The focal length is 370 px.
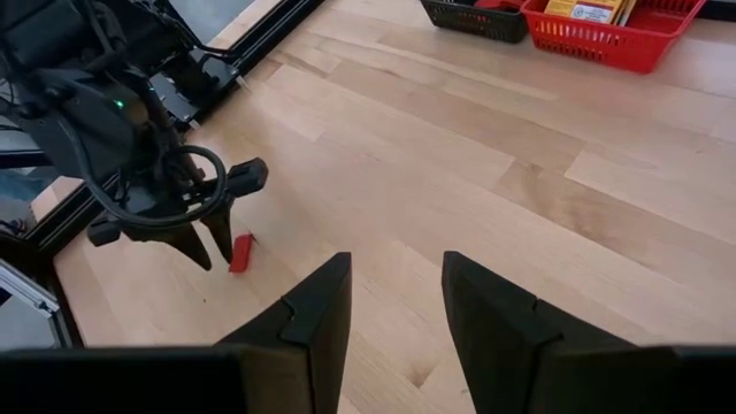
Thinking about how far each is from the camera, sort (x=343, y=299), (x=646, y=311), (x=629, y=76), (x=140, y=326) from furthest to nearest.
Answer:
(x=140, y=326), (x=629, y=76), (x=646, y=311), (x=343, y=299)

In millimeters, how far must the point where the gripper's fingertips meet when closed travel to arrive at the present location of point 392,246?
274

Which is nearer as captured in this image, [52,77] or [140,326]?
[52,77]

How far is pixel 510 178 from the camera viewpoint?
376 millimetres

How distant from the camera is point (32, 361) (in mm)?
34

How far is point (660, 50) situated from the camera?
348 mm

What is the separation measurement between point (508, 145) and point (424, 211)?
0.375 feet

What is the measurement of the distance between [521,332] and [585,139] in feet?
1.220

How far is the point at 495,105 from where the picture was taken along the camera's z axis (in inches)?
16.95

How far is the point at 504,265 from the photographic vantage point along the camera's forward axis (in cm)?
33.3

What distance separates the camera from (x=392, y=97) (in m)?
0.497

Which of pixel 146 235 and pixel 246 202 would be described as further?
pixel 246 202

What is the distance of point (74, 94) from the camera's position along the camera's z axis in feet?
0.847

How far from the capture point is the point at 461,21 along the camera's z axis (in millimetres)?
493

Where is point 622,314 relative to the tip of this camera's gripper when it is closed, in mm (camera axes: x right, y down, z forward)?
(186, 66, 174)

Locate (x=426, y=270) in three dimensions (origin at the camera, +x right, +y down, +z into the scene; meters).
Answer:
(0.057, 0.063, 0.356)

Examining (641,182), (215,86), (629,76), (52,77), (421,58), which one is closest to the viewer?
(52,77)

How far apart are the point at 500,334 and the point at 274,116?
21.43 inches

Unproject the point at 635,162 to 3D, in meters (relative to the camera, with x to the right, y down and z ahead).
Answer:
(0.247, -0.038, 0.340)

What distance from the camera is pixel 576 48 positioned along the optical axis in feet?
1.359

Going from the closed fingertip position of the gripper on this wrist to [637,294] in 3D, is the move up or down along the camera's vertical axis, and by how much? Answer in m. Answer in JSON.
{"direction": "down", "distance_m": 0.052}

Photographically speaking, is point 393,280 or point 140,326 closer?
point 393,280

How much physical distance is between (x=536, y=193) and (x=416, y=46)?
29.4 cm

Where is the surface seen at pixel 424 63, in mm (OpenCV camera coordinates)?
(80, -192, 509)

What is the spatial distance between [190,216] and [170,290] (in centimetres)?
17.1

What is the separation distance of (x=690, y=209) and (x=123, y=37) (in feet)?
1.589

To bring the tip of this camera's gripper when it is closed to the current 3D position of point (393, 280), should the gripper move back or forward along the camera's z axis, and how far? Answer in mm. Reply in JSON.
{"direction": "forward", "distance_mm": 253}
